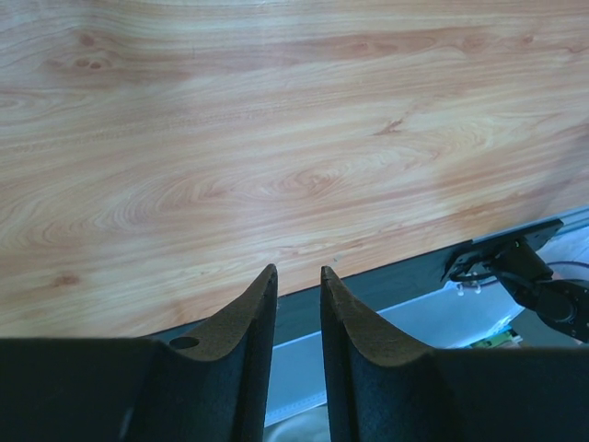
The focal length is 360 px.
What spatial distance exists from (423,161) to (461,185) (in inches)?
3.09

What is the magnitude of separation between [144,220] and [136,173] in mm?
42

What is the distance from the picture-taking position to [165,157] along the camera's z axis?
21.5 cm

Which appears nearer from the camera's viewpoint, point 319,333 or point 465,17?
point 465,17

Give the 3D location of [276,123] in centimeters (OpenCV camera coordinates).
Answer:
(-1.5, -6.3, 22.7)

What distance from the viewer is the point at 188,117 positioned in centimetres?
20.1

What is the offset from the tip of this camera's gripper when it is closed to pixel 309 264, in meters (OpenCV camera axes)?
(0.010, 0.022, 0.221)

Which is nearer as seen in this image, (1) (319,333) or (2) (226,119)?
(2) (226,119)

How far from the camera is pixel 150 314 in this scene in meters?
0.332

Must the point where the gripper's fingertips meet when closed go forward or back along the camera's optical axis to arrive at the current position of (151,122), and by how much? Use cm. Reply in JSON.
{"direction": "forward", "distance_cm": 4.6}

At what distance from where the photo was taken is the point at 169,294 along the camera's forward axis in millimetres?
320

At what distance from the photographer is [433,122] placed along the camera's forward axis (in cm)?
27.7

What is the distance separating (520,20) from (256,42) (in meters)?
0.181

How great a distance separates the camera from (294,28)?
18.6cm

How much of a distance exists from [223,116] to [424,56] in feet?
0.440

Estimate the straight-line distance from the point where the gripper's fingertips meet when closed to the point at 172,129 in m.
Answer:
0.116

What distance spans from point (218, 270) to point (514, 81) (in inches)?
11.32

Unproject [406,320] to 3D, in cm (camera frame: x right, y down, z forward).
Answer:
(18.1, 16.7, 61.4)

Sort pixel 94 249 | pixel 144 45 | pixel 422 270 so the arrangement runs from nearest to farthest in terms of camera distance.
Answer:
pixel 144 45 → pixel 94 249 → pixel 422 270

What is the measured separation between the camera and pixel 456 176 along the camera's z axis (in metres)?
0.348

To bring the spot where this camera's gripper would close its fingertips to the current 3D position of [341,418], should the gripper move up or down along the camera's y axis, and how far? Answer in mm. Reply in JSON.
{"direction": "down", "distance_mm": 19}

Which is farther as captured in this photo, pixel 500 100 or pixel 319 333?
pixel 319 333

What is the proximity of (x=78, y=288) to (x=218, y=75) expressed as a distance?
19.7cm

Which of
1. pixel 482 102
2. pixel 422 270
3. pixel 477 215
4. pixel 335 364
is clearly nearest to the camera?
pixel 335 364

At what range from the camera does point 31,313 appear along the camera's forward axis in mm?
273

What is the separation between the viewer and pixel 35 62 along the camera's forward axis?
0.156 m

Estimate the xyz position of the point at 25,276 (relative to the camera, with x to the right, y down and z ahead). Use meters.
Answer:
(-0.189, 0.036, 0.244)
